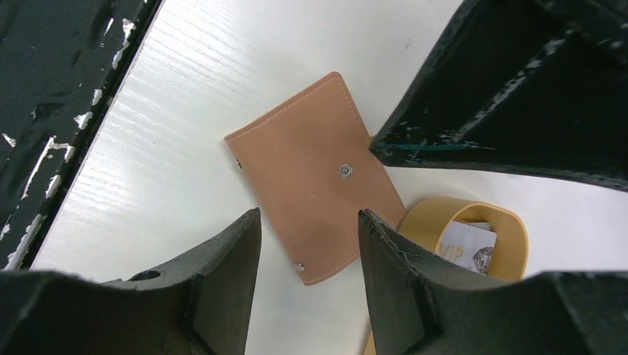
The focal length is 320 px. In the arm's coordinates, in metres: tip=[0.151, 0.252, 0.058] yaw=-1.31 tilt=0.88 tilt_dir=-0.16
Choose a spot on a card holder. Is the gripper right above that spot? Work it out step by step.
Card holder: pixel (315, 174)
Spot straight below the gripper: (285, 204)
Offset right in the image ≈ 0.018 m
Offset up in the image ≈ 0.016 m
Image right, in the arm's axes = (cos(yaw), sin(yaw)) = (cos(-1.31), sin(-1.31)) = (0.258, -0.966)
Image up, in the arm's axes = (-sin(yaw), cos(yaw)) = (0.966, 0.258)
Move = offset right * image right + offset up * image up = 0.018 * (0.258, -0.966) + 0.016 * (0.966, 0.258) = (0.020, -0.013) m
Goal = tip + move = (0.151, 0.252) + (0.020, -0.013) = (0.171, 0.239) m
Distance to move = sqrt(0.020^2 + (-0.013)^2) = 0.024 m
Lined up (within 0.02 m)? 0.024 >= 0.02, so no
